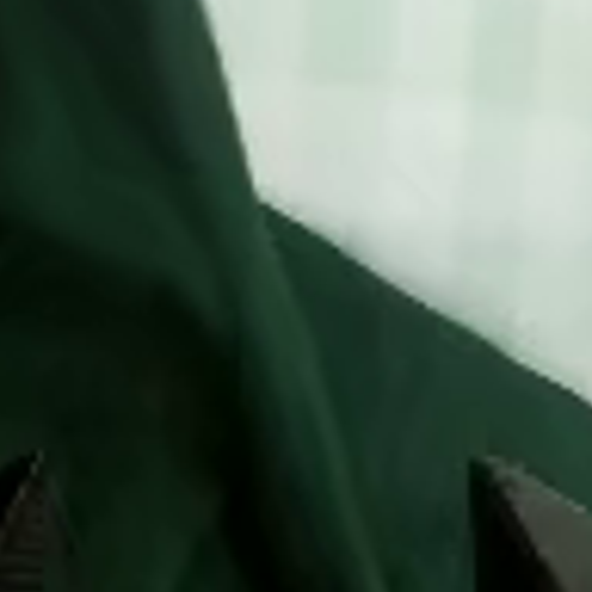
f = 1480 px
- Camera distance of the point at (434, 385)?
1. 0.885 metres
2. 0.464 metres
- 2
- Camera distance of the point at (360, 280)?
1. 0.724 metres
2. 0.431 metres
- 2
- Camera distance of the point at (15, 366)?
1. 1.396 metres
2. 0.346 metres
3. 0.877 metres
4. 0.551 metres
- 2
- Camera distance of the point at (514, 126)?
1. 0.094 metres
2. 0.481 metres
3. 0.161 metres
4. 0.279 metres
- 2
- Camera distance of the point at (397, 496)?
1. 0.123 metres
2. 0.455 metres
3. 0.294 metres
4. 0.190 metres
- 2
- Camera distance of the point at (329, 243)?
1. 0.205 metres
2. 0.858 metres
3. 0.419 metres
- 3
